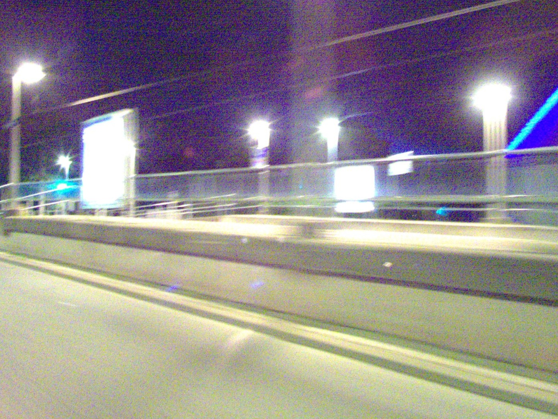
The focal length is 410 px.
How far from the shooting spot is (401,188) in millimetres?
4466

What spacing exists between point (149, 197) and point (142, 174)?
47cm

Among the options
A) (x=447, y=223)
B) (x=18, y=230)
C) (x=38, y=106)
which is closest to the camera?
(x=18, y=230)

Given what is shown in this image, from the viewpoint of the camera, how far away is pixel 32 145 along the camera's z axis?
4695cm

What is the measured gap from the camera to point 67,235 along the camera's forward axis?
8.83 meters

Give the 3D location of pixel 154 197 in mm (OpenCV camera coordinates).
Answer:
(-2235, -217, 7234)

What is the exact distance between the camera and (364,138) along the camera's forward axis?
42511 millimetres

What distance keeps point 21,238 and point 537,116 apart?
34.2m

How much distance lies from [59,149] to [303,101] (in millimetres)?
48840

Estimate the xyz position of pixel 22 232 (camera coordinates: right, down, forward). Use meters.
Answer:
(-6.72, 0.58, 10.43)

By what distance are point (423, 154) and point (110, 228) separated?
228 inches

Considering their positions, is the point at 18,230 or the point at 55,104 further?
the point at 55,104

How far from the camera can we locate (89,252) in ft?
26.9

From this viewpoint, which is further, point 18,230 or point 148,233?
point 18,230

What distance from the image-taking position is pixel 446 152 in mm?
4148

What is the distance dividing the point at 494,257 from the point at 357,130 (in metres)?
42.8

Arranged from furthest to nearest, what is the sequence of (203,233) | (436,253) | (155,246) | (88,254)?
(88,254)
(155,246)
(203,233)
(436,253)

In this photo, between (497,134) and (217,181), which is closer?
(497,134)

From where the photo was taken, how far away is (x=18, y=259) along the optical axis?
9.26 metres

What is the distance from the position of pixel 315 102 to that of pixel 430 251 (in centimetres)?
220

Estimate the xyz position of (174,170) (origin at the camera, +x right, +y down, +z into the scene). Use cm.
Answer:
(-175, -63, 678)

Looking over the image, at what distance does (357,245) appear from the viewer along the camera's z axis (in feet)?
14.6

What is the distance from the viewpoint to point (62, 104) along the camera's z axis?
51710 mm
